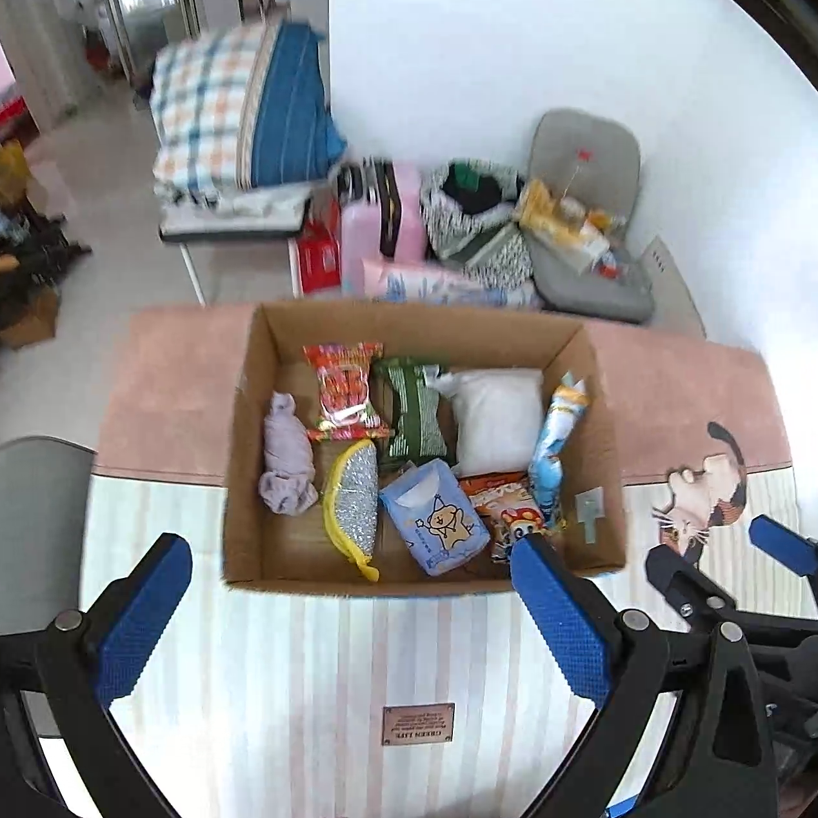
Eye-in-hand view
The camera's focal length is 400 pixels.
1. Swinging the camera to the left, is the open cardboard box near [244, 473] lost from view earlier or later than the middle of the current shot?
later
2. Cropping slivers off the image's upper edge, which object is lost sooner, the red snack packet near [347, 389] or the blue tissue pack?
the red snack packet
